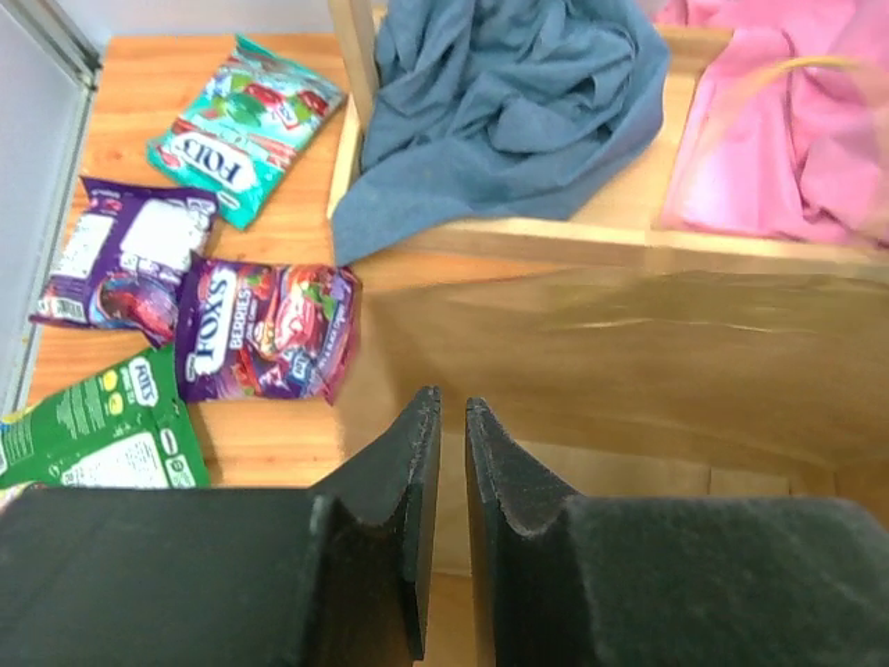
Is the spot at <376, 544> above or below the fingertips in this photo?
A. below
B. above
A. below

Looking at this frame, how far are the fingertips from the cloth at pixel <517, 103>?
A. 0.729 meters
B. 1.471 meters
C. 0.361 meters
C. 0.361 meters

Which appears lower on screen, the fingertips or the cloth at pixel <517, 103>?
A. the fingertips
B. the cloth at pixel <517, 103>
A. the fingertips

